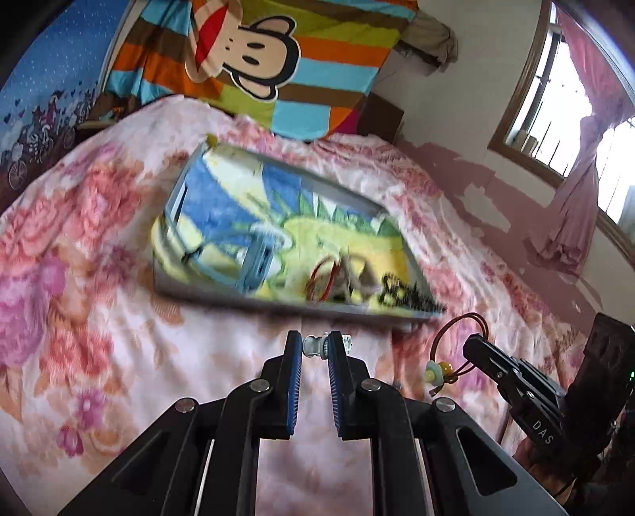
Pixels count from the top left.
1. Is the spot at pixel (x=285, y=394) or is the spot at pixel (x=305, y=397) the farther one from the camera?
spot at pixel (x=305, y=397)
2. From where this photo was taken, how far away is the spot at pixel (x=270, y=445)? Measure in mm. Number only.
142
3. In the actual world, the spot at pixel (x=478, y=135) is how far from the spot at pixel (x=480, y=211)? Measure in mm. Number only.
502
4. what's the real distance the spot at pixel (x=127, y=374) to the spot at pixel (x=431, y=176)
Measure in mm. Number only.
1693
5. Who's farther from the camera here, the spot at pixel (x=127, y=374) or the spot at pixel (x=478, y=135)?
spot at pixel (x=478, y=135)
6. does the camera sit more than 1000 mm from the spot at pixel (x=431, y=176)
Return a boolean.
true
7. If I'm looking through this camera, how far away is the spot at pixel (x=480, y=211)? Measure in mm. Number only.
1043
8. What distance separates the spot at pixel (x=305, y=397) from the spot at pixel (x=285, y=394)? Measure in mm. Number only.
126
